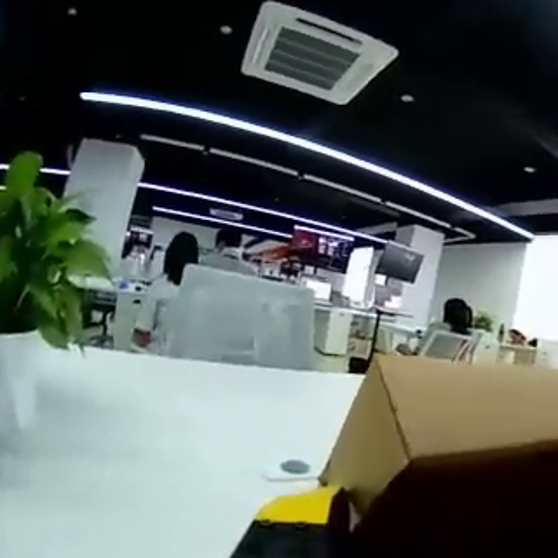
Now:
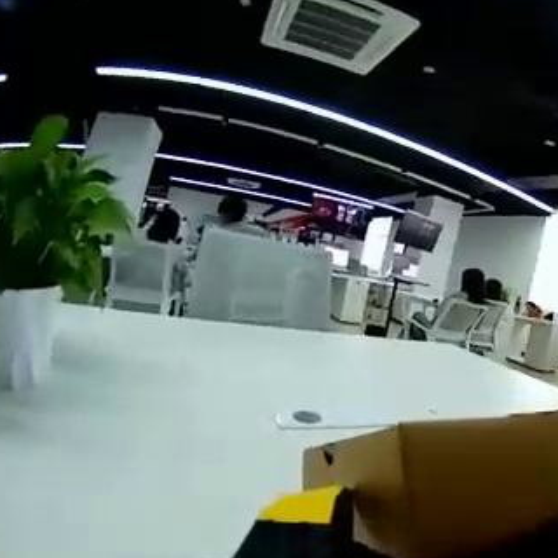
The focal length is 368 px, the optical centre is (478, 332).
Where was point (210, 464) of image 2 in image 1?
[200, 519]
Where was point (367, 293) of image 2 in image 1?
[350, 325]
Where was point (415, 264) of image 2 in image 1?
[397, 295]
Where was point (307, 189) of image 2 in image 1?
[289, 220]
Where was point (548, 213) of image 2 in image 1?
[528, 239]
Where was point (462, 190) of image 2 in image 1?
[442, 219]
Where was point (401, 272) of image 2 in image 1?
[384, 304]
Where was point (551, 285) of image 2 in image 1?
[534, 311]
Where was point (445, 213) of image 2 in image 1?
[426, 243]
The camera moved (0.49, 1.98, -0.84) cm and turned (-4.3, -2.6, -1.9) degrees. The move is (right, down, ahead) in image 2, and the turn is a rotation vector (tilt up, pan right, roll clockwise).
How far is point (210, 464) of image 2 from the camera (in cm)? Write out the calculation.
In image 1: (200, 519)
Lens distortion: too large to triangulate
Estimated depth ≈ 27.0 cm
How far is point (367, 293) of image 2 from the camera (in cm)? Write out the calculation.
In image 1: (350, 325)
Lens distortion: too large to triangulate
Estimated depth ≈ 500.0 cm
